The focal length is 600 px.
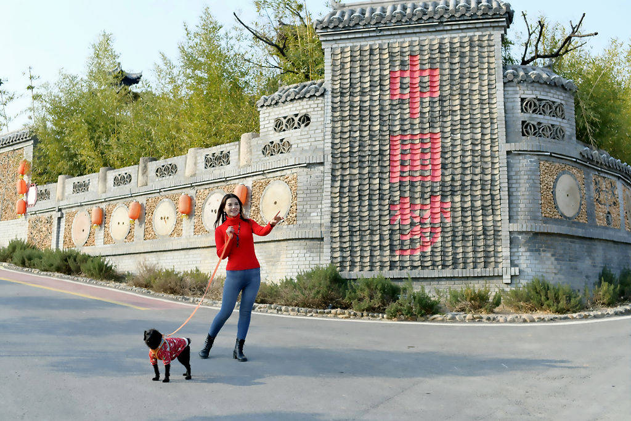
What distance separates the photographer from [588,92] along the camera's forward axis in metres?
17.5

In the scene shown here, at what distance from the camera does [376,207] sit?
43.6 ft

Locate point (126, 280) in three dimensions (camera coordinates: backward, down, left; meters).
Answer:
(-16.23, 1.89, 5.13)

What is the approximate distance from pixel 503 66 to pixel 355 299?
639 centimetres

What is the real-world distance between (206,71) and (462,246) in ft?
33.4

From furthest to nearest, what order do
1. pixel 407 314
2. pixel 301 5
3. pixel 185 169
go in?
pixel 301 5 > pixel 185 169 > pixel 407 314

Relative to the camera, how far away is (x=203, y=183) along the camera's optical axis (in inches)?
626

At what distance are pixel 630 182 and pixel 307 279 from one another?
389 inches

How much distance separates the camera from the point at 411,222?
13.1 meters

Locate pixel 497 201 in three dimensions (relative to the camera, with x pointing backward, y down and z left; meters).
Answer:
(-12.91, -0.19, -3.93)

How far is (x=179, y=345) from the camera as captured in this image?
5.93 m

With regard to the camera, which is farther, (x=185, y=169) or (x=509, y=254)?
(x=185, y=169)

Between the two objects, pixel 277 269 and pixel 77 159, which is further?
pixel 77 159

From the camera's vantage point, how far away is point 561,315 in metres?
11.0

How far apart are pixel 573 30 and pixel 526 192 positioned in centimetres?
827

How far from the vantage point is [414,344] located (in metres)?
8.49

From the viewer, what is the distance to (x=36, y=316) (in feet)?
30.4

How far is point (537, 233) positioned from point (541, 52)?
9475 mm

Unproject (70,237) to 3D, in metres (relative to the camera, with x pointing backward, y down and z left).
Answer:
(-19.64, 0.89, 8.04)

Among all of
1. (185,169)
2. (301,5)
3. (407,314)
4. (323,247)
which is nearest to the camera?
(407,314)

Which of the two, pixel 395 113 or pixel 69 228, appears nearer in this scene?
pixel 395 113

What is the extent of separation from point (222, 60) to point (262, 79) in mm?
2126

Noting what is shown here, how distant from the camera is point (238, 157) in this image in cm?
1525
